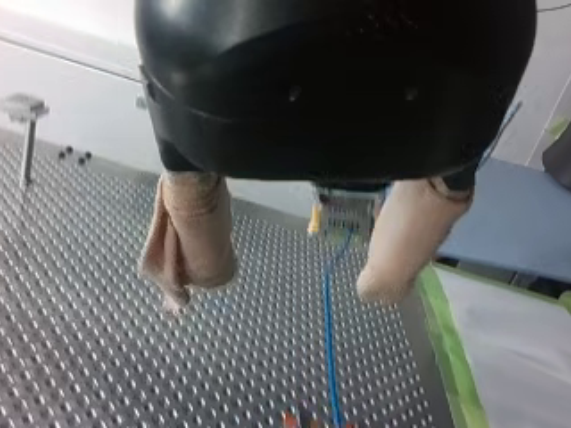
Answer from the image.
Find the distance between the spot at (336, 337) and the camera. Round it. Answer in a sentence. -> It's roughly 24 inches from the lens.
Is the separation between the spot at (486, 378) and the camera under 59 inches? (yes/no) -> yes
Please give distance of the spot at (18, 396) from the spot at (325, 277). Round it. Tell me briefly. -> Roughly 16 inches in a straight line.
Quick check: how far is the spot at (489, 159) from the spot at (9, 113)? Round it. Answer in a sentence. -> I get 42 inches.
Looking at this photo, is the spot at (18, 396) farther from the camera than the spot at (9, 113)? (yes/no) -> no
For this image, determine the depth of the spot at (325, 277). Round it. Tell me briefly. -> About 29 inches from the camera.
